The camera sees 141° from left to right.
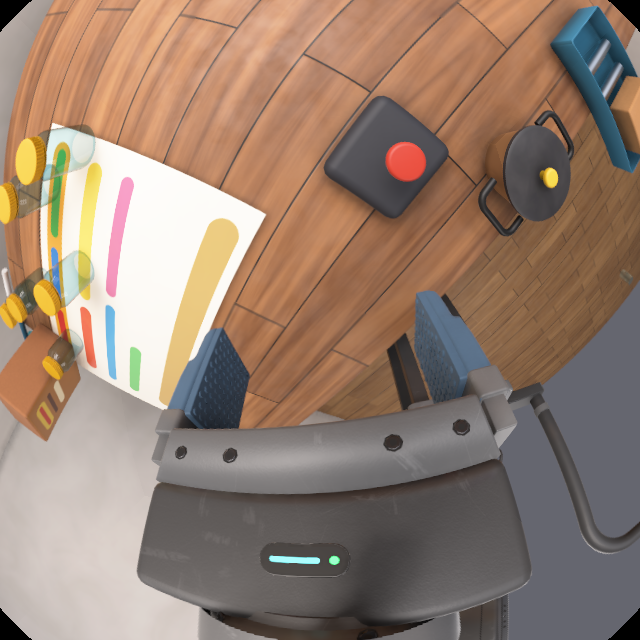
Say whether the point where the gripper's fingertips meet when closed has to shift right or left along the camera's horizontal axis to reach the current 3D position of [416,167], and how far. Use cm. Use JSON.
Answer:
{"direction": "right", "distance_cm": 8.5}

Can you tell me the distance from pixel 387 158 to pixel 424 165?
35 mm

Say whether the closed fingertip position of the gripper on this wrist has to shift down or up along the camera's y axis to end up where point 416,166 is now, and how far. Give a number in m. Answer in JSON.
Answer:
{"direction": "up", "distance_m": 0.147}

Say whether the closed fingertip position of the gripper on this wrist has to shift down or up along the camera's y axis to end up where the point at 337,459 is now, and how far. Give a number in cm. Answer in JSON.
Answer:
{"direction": "down", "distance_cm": 2.4}

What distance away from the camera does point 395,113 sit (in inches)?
7.93

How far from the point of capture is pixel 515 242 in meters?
1.08

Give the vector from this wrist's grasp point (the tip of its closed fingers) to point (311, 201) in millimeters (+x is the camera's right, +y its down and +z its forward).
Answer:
(-12, -154, 163)

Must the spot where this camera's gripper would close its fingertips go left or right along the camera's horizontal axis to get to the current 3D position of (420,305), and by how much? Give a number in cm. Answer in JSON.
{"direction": "right", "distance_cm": 4.3}

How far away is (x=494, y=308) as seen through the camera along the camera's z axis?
135.6cm

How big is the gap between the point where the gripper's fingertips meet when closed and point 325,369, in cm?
36.0

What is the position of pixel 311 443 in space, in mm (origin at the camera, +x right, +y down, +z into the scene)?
(-2, 31, 61)

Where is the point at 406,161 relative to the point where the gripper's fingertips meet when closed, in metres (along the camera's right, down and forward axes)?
(0.075, -0.149, 0.059)

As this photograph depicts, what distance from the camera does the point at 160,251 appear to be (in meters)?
0.32

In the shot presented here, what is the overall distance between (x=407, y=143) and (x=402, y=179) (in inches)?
1.36

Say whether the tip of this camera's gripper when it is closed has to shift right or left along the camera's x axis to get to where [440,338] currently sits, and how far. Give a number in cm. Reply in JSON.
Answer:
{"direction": "right", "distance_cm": 4.3}

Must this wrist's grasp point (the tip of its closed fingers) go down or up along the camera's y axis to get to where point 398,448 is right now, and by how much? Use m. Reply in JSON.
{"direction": "down", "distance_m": 0.021}

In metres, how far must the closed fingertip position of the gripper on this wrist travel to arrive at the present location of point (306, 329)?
0.29

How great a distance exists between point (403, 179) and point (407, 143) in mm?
34

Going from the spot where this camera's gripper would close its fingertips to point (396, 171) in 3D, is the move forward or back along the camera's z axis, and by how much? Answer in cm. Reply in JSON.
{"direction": "forward", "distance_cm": 6.6}

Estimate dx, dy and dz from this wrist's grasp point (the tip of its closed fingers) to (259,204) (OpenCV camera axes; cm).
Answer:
(-7.6, -15.3, 16.3)
